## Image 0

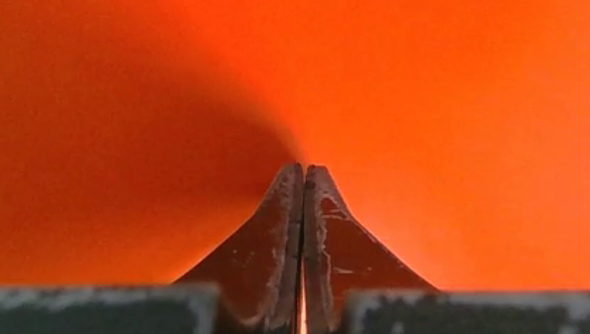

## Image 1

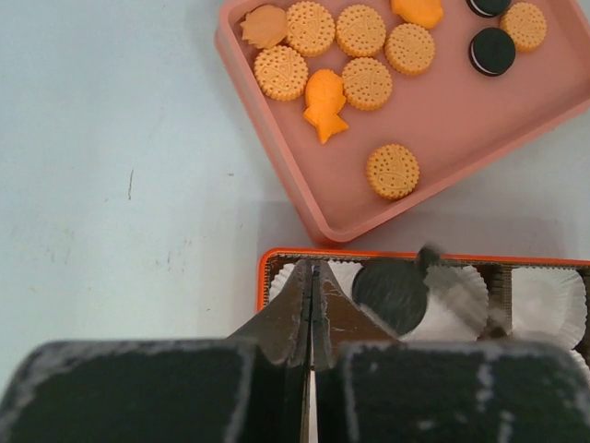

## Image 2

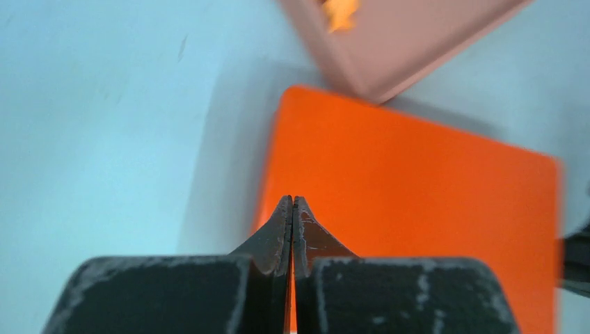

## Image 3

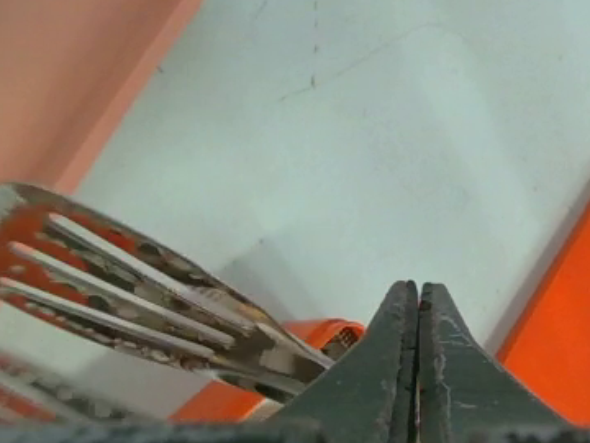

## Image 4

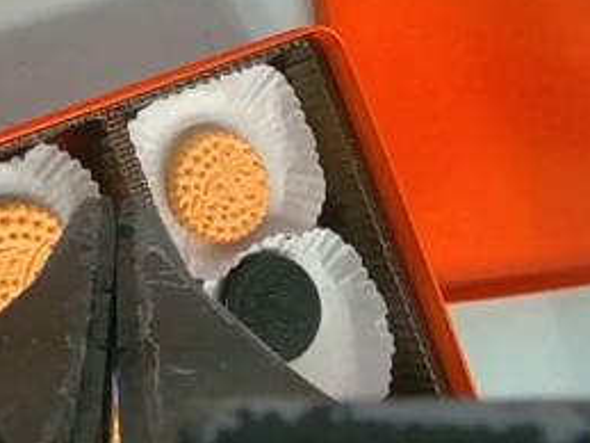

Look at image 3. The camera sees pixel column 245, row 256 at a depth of 36.7 cm.
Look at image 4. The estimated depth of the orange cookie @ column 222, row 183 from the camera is 42.2 cm.
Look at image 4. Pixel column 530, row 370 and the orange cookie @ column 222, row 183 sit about 20.6 cm from each other.
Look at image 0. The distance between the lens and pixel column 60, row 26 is 13.1 cm.
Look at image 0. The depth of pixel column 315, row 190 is 12.6 cm.
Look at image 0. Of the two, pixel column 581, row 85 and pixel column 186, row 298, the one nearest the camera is pixel column 186, row 298.
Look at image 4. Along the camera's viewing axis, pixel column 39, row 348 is 8.8 cm out.
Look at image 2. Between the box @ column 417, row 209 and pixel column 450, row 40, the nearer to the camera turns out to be the box @ column 417, row 209.
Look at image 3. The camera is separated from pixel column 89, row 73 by 33.0 cm.
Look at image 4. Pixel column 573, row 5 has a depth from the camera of 58.0 cm.
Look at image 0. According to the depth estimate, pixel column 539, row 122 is 19.6 cm from the camera.
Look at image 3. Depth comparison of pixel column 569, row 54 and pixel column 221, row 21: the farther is pixel column 569, row 54.
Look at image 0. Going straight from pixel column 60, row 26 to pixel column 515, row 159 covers 14.0 cm.
